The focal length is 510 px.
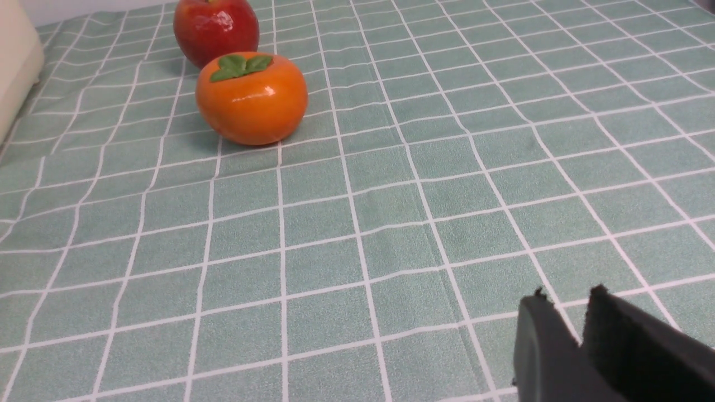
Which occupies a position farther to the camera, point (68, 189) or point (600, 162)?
point (68, 189)

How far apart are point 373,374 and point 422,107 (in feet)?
0.81

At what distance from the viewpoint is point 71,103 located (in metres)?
0.51

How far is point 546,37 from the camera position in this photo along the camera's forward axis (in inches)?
19.40

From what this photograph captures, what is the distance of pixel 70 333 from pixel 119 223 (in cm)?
9.3

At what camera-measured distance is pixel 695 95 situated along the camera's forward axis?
0.39 metres

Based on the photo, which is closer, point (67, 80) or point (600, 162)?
point (600, 162)

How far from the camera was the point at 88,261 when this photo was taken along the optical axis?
1.091 ft

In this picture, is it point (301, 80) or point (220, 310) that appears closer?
point (220, 310)

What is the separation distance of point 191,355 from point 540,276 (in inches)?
7.59

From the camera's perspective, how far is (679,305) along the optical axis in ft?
0.83

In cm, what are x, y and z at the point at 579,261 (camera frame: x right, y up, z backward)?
(11.8, -2.9, -28.3)

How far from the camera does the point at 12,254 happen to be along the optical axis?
13.63 inches

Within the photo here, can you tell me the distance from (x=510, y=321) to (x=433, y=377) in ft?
0.17

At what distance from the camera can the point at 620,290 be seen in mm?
265

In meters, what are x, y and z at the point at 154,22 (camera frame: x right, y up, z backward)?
(-0.273, 0.241, -0.652)

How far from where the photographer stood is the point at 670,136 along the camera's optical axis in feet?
1.17
